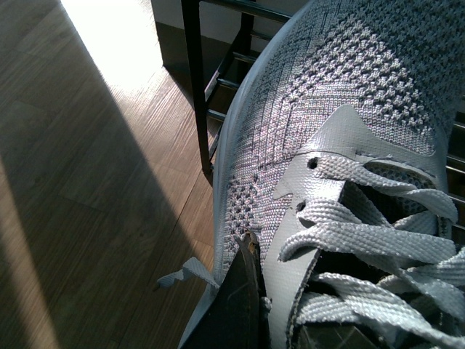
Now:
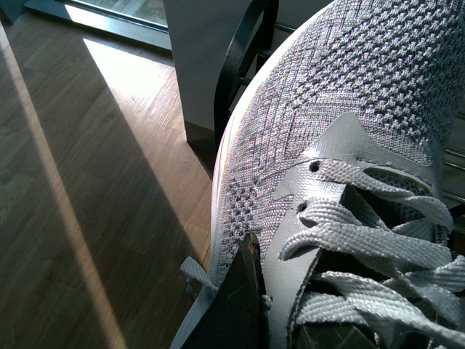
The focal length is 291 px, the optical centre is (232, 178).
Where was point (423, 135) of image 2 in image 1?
moved
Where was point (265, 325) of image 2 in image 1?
on the gripper
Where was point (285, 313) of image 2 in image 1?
on the gripper
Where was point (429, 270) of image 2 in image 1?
on the gripper
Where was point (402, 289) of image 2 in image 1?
on the gripper
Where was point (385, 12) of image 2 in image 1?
out of view
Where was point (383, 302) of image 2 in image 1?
on the gripper
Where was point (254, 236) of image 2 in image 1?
on the gripper
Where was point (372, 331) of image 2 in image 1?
on the gripper
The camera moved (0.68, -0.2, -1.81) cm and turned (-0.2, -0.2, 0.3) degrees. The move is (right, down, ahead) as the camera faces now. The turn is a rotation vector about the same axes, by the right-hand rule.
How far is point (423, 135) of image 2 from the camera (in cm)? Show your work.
Same point in image 1: it moved, so can't triangulate
Depth ≈ 10.1 cm
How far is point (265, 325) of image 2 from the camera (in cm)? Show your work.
Same point in image 1: it moves with the camera, so can't triangulate
Depth ≈ 6.6 cm
